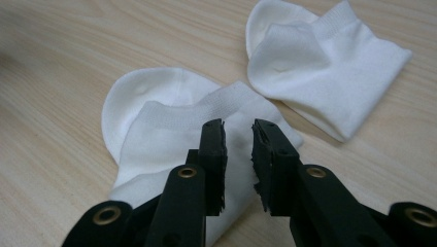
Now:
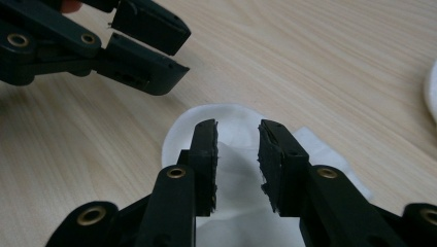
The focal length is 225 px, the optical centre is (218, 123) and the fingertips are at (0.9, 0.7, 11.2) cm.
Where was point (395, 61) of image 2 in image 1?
[235, 24]
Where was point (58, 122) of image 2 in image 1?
out of view
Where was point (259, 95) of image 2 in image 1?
[101, 86]
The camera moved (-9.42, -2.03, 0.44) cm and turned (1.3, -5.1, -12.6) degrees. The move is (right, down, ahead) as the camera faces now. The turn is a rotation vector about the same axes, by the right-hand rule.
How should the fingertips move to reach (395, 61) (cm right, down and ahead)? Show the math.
In image 1: (235, 24)
Lens distortion: small
Corrected for the turn = (235, 24) rotated by (-1.3, 5.1, 12.6) degrees = (276, 37)
Parallax in x = 276 − 395 = -119 px
Pixels from centre = 276 − 218 = 58 px
Depth = (focal length × move right − pixels from centre × move ahead) ÷ parallax = (225 × (-9.42) − 58 × 0.44) ÷ (-119) = (-2119.5 − 25.52) ÷ (-119) = -2145.02 ÷ (-119) = 18.0 cm
Right of the camera ≈ 14.3 cm
Down from the camera ≈ -5.1 cm
Offset = (right, down, depth) − fingertips = (14.3, -5.1, 18.0) − (0.9, 0.7, 11.2) = (13.4, -5.8, 6.8) cm
Would the fingertips close on that exact spot? no
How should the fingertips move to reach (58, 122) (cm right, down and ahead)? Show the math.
In image 1: out of view, so can't triangulate
Estimated depth ≈ 15.7 cm
Right of the camera ≈ -11.3 cm
Down from the camera ≈ 0.0 cm
Offset = (right, down, depth) − fingertips = (-11.3, 0.0, 15.7) − (0.9, 0.7, 11.2) = (-12.2, -0.7, 4.5) cm
Would the fingertips close on that exact spot? no
